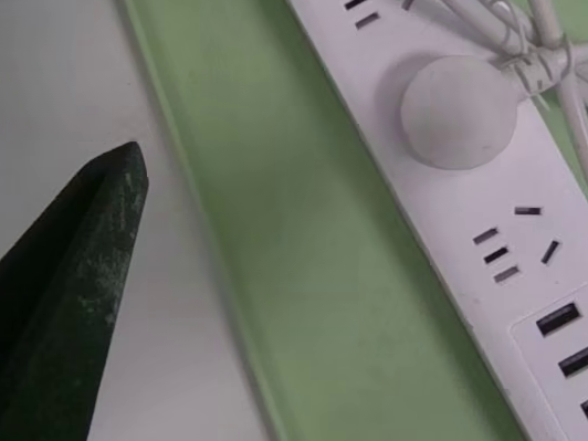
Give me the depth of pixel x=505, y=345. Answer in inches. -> Depth: 8.0 inches.
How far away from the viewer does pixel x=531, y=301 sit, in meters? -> Looks like 0.202 meters.
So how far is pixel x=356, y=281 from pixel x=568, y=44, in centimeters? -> I get 10.1 centimeters.
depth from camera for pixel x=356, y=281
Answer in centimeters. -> Approximately 23.8 centimeters.
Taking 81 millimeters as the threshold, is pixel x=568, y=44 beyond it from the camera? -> yes
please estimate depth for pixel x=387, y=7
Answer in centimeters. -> Pixel x=387, y=7 sits about 20.2 centimeters away.
